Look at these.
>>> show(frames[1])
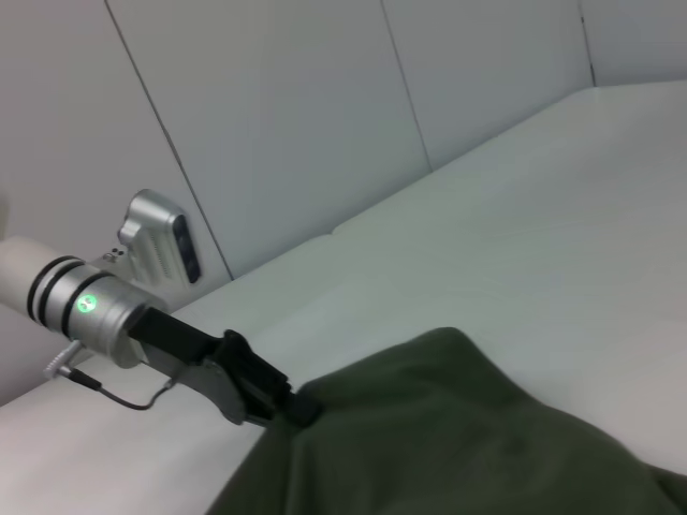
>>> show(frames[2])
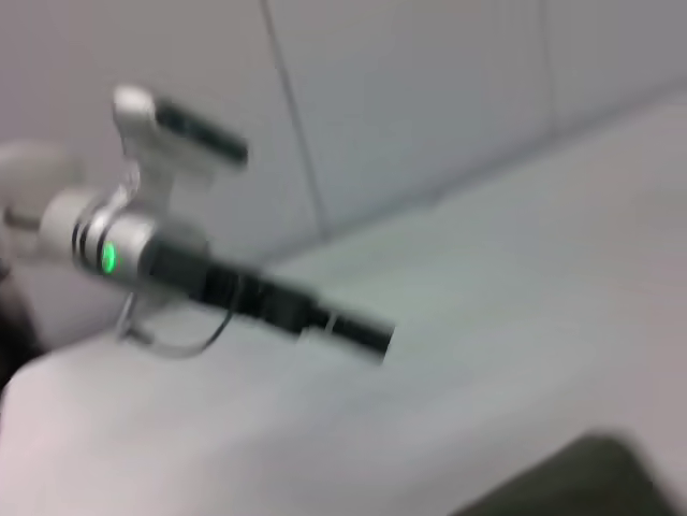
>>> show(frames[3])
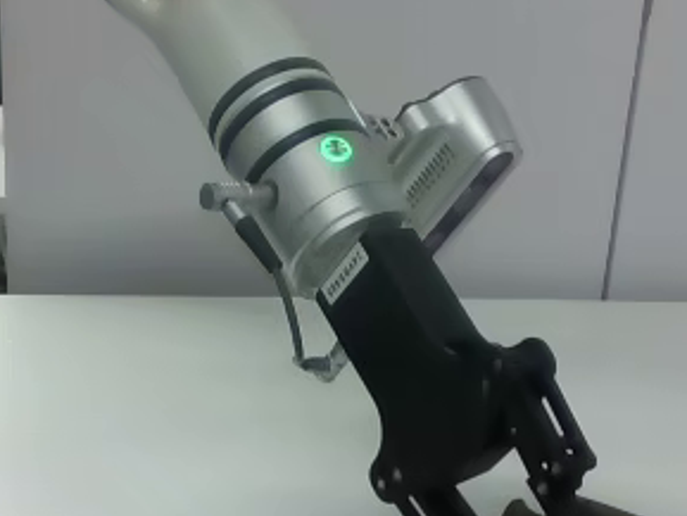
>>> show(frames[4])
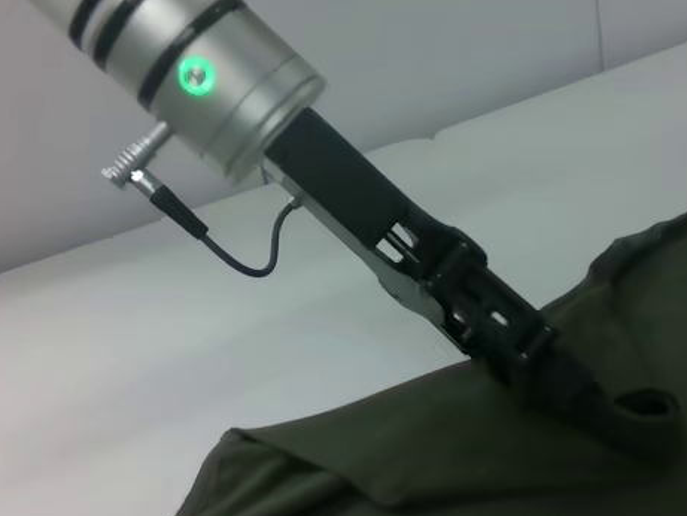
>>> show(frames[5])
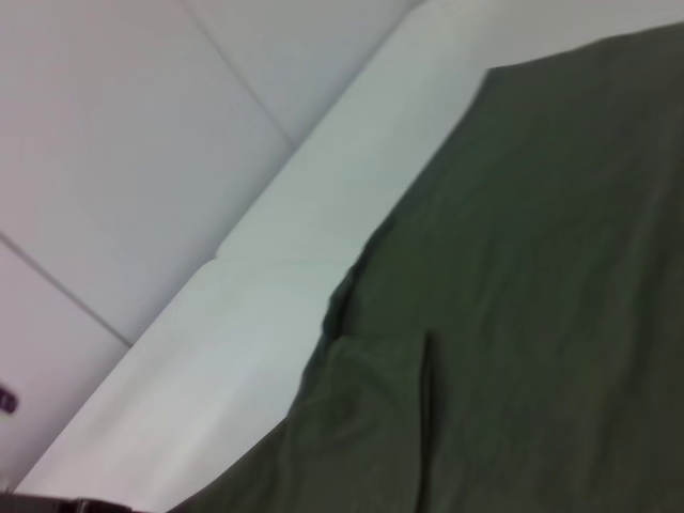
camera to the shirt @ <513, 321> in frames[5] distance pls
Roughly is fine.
46 cm
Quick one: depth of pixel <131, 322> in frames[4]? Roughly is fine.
61 cm
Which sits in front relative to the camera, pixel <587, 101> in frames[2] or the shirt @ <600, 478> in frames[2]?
The shirt @ <600, 478> in frames[2]
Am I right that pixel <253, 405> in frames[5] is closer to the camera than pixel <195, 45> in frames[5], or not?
Yes
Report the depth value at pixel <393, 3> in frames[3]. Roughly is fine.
89 cm
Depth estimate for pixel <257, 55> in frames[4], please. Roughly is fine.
37 cm
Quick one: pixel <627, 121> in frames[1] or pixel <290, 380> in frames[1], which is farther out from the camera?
Pixel <627, 121> in frames[1]
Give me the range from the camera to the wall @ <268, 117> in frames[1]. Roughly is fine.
93 cm
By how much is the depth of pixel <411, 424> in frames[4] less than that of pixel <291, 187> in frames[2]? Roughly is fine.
47 cm
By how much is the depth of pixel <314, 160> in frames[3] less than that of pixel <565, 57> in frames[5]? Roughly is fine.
13 cm
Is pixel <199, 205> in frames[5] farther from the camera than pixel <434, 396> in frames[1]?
Yes
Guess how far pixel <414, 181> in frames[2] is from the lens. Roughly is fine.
95 cm
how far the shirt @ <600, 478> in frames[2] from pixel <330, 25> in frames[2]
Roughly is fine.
62 cm
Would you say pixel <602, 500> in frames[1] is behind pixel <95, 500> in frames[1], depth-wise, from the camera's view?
No
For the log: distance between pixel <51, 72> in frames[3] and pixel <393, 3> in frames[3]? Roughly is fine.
22 cm
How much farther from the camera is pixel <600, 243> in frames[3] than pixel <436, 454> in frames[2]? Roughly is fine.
48 cm
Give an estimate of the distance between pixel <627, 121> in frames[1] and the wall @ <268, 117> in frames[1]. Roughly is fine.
52 cm
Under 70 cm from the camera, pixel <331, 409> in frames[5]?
Yes
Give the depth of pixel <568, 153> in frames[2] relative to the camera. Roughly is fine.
93 cm
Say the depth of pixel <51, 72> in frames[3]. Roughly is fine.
90 cm
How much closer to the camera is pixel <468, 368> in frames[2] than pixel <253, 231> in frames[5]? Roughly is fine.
31 cm
